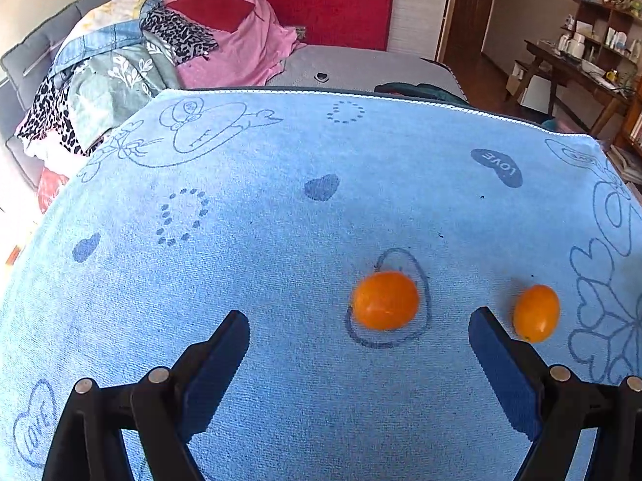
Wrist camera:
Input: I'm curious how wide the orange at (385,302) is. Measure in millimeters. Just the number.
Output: 40
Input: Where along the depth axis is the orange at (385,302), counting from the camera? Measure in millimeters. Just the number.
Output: 170
